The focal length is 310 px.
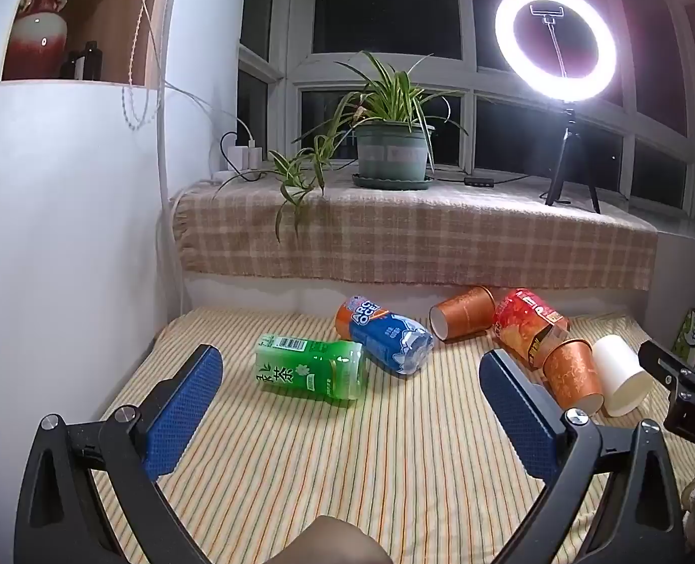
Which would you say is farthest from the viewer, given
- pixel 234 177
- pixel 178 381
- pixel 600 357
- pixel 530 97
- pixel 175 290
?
pixel 530 97

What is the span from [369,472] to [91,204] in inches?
17.96

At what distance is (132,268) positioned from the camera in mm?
401

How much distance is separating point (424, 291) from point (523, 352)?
0.608ft

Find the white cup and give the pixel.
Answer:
(619, 376)

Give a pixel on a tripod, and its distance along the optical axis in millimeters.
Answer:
(569, 135), 423 millimeters

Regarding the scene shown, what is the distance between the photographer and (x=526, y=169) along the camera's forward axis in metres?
1.066

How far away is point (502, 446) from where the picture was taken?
25.8 cm

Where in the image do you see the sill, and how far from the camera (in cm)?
[413,241], 44.8 cm

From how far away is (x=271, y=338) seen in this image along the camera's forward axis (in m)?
0.343

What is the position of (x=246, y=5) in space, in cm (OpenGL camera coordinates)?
(-34.8, 93.3, -68.8)

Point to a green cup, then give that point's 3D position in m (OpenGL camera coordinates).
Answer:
(312, 369), at (-0.036, -0.092, -0.315)

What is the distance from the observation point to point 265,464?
24.7 cm

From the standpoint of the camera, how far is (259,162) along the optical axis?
653mm

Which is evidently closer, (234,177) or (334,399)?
(334,399)

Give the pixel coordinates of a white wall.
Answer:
[46,246]

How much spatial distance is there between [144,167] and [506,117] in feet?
4.031

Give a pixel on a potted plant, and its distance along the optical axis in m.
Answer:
(393, 150), 0.487 m

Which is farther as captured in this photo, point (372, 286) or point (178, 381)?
point (372, 286)

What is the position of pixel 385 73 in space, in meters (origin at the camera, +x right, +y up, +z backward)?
(0.068, 0.367, -0.454)

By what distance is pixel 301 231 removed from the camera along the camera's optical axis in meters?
0.457

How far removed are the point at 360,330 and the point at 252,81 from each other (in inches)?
36.40

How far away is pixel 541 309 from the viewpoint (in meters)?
0.358
